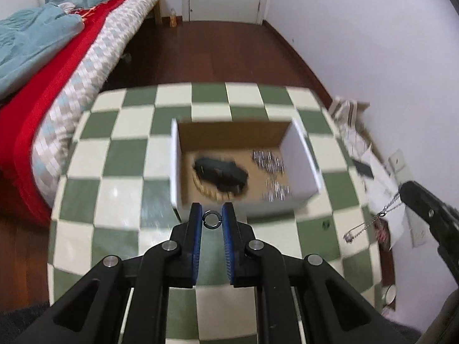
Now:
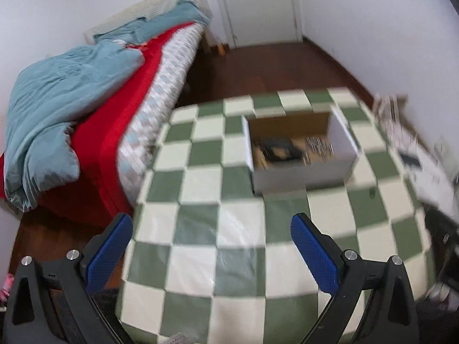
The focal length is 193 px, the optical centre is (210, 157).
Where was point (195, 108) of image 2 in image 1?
[123, 93]
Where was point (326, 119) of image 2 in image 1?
[282, 129]
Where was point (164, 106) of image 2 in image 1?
[91, 86]
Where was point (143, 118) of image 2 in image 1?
[64, 102]
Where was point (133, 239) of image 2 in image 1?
[50, 264]
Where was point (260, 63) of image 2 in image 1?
[211, 40]
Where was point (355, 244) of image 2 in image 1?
hidden
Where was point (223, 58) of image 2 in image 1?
[174, 31]
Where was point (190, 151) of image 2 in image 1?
[108, 152]
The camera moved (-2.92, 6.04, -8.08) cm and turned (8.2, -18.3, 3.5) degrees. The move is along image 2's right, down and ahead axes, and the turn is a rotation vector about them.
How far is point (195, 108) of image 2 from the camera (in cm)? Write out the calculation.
In image 1: (123, 93)
Lens distortion: too large to triangulate
Depth by eye ≈ 52.5 cm
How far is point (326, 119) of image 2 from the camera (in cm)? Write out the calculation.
In image 1: (282, 129)
Lens distortion: too large to triangulate
Depth by eye ≈ 32.0 cm
